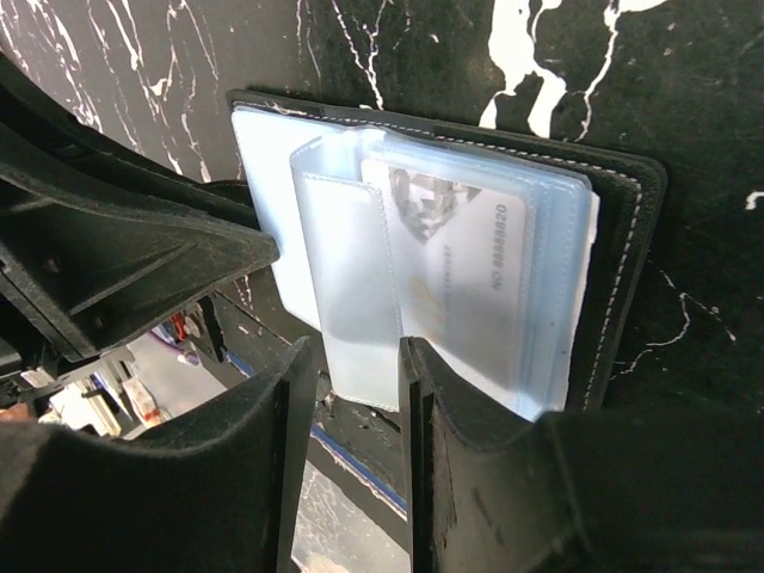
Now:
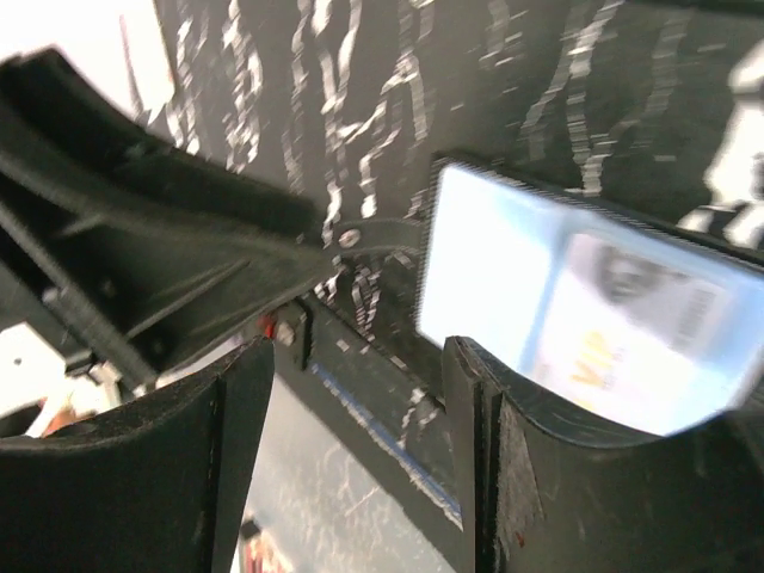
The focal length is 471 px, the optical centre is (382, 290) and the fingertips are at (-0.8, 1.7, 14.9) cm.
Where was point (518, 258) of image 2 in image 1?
[331, 206]
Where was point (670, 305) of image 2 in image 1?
[474, 230]
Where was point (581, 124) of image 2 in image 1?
[340, 19]
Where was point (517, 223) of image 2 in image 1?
[316, 162]
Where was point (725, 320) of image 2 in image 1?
[527, 237]
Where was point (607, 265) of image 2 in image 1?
[404, 194]
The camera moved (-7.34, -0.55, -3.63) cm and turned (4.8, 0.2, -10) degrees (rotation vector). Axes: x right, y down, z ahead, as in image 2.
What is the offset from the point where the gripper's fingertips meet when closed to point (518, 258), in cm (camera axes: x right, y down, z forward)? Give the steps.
Match in image 1: (331, 206)
Lens distortion: small
With the camera's turn undone = (331, 206) rotated by (-4.8, -0.2, 10) degrees = (342, 238)
Parallax in x = 342 − 518 = -176 px
Pixels from centre = 342 − 382 = -40 px
Depth = (focal length × move right − pixels from centre × move ahead) / parallax = (471 × (-7.34) − (-40) × (-3.63)) / (-176) = (-3457.14 − 145.2) / (-176) = -3602.34 / (-176) = 20.5 cm
Right of the camera = (x − centre x) × depth / focal length = (518 − 382) × 20.5 / 471 = 5.9 cm
Down from the camera = (y − centre y) × depth / focal length = (258 − 290) × 20.5 / 471 = -1.4 cm
Offset = (right, down, depth) − fingertips = (5.9, -1.4, 20.5) − (-0.8, 1.7, 14.9) = (6.7, -3.1, 5.6) cm
Between the fingers? no
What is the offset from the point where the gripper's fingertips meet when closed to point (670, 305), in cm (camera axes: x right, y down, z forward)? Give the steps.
Match in image 1: (474, 230)
Lens distortion: small
With the camera's turn undone = (474, 230) rotated by (-4.8, -0.2, 10) degrees = (477, 286)
Parallax in x = 477 − 670 = -193 px
Pixels from centre = 477 − 382 = 95 px
Depth = (focal length × move right − pixels from centre × move ahead) / parallax = (471 × (-7.34) − 95 × (-3.63)) / (-193) = (-3457.14 − (-344.85)) / (-193) = -3112.29 / (-193) = 16.1 cm
Right of the camera = (x − centre x) × depth / focal length = (670 − 382) × 16.1 / 471 = 9.8 cm
Down from the camera = (y − centre y) × depth / focal length = (305 − 290) × 16.1 / 471 = 0.5 cm
Offset = (right, down, depth) − fingertips = (9.8, 0.5, 16.1) − (-0.8, 1.7, 14.9) = (10.6, -1.2, 1.2) cm
Between the fingers? no
